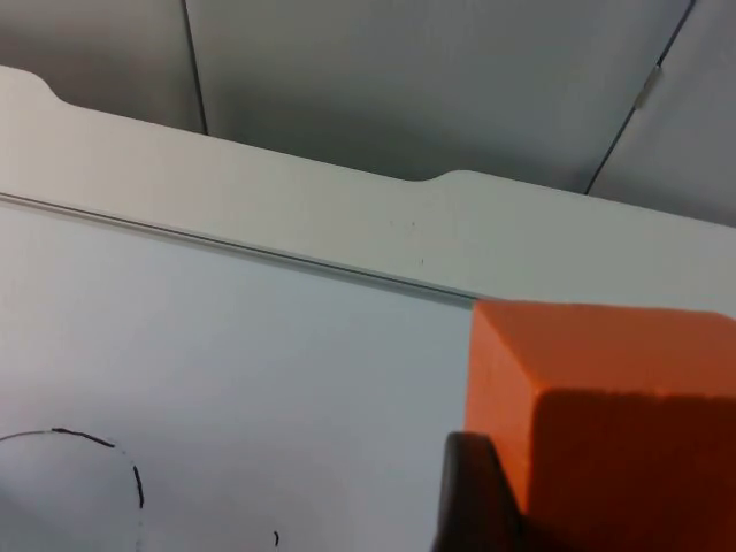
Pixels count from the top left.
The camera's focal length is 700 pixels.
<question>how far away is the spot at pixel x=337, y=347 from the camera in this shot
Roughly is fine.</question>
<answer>55 cm</answer>
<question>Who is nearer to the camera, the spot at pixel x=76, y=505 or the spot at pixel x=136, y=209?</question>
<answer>The spot at pixel x=76, y=505</answer>
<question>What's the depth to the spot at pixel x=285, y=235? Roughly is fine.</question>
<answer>61 cm</answer>
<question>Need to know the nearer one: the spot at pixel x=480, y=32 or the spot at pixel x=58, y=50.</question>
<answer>The spot at pixel x=480, y=32</answer>
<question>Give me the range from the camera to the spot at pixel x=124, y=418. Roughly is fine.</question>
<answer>51 cm</answer>
